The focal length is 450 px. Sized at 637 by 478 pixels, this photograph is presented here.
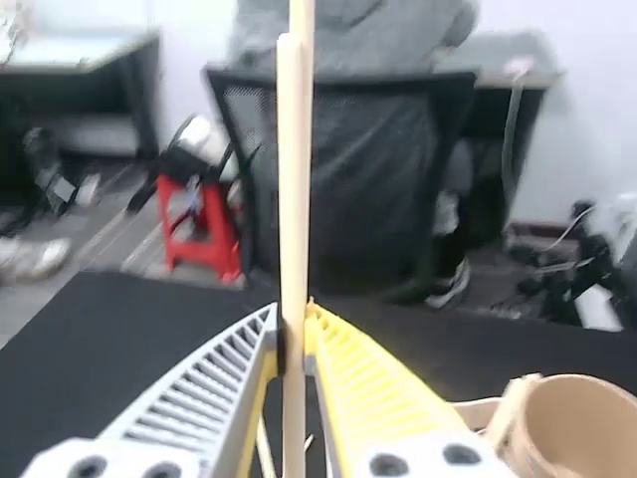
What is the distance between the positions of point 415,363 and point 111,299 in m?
0.418

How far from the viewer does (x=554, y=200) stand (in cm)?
165.8

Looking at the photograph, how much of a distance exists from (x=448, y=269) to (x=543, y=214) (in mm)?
519

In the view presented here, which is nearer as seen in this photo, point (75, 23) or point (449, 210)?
point (449, 210)

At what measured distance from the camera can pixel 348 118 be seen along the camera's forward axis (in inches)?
30.41

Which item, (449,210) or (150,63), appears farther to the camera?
(150,63)

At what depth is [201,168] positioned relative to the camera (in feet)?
4.839

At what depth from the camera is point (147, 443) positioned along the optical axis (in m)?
0.077

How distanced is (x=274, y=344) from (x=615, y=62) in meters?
1.669

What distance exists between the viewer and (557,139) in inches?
61.30

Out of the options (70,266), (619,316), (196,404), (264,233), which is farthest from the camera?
(70,266)

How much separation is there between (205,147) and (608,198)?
4.557 ft

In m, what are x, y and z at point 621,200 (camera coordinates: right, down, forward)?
(1.018, -0.106, 1.471)

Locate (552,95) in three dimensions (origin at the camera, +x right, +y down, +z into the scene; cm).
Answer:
(81.0, -45.6, 150.3)

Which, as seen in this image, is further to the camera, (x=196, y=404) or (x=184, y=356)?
(x=184, y=356)

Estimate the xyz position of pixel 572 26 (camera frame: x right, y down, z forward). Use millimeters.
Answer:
(814, -635, 1390)

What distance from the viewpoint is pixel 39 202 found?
2.128 metres

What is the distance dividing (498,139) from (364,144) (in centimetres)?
87.3

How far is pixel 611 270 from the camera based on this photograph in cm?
142.6

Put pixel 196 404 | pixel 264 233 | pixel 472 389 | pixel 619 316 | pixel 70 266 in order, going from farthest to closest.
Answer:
1. pixel 70 266
2. pixel 619 316
3. pixel 264 233
4. pixel 472 389
5. pixel 196 404

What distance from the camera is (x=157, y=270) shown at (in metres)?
1.818

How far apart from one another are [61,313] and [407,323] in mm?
464

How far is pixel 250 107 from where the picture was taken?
2.641 feet
